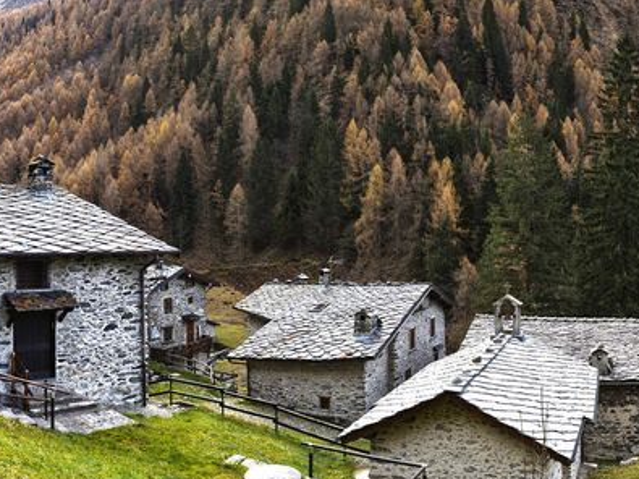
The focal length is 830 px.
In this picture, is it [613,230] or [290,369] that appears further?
[613,230]

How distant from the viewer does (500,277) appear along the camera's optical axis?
57.6 m

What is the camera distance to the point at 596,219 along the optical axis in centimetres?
5340

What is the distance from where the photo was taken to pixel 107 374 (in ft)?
78.6

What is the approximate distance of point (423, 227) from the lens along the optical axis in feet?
266

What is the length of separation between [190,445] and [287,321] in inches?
741

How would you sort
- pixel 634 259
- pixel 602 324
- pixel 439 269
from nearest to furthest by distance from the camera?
pixel 602 324 → pixel 634 259 → pixel 439 269

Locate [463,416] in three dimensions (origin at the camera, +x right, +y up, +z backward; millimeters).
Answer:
(3471, -4343, -20853)

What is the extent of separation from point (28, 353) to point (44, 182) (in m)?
6.87

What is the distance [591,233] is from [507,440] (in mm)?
34999

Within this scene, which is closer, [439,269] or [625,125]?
[625,125]

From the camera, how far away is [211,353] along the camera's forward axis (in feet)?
178

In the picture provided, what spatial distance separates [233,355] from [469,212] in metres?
44.0

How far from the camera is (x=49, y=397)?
68.5ft

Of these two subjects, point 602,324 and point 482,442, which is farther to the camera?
point 602,324

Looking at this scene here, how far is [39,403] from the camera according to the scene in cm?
2155

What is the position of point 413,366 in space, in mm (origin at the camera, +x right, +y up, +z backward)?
(4469, -6175, -41061)

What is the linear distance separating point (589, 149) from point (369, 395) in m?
34.8

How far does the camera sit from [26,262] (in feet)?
74.0

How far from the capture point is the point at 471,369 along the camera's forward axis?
23.8 meters

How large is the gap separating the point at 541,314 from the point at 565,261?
3788 millimetres

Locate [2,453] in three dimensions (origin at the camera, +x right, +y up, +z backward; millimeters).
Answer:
(-5625, -3824, -14065)

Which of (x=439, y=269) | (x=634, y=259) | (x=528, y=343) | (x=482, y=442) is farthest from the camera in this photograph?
(x=439, y=269)
